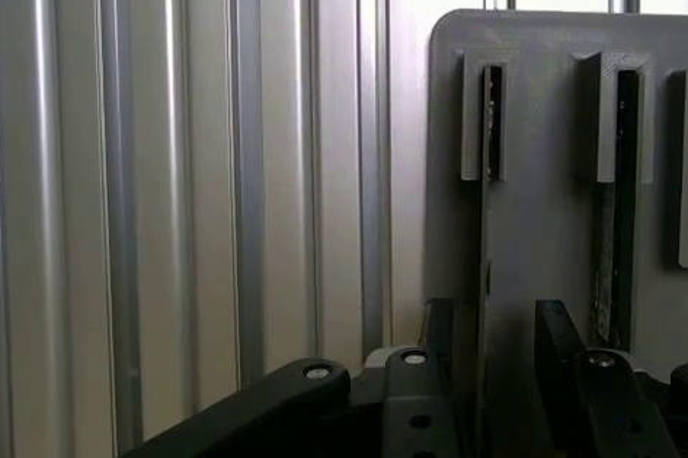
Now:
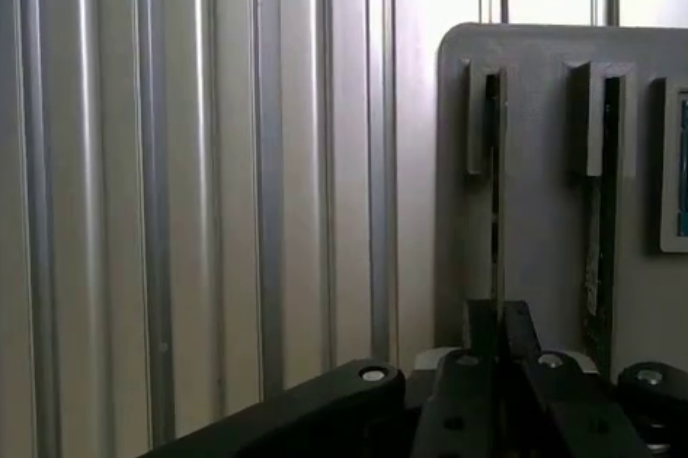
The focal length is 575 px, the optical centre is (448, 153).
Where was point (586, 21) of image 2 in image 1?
[600, 8]
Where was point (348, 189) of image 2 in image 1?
[334, 194]
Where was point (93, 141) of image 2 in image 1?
[54, 140]
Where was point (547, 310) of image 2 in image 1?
hidden
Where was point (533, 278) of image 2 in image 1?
[538, 294]
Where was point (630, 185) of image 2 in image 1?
[647, 191]
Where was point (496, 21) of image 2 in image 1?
[499, 8]
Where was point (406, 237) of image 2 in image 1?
[398, 247]
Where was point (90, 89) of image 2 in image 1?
[50, 82]
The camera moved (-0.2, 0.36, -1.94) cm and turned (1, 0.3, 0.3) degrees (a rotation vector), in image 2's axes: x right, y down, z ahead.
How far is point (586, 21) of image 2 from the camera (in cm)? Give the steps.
In image 1: (600, 8)
Lens distortion: small
Corrected for the turn = (600, 8) rotated by (-1, -0.3, -0.3) degrees = (595, 18)
Parallax in x = 595 − 586 = 9 px, too small to triangulate
Depth by eye ≈ 20.2 cm
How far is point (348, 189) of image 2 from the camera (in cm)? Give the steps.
In image 1: (334, 194)
Lens distortion: small
Corrected for the turn = (334, 194) rotated by (-1, -0.3, -0.3) degrees = (331, 205)
Parallax in x = 331 − 348 = -17 px
Pixels from centre = 331 − 448 = -117 px
Depth = (focal length × move right − pixels from centre × move ahead) ÷ parallax = (575 × (-0.2) − (-117) × (-1.94)) ÷ (-17) = (-115 − 226.98) ÷ (-17) = -341.98 ÷ (-17) = 20.1 cm
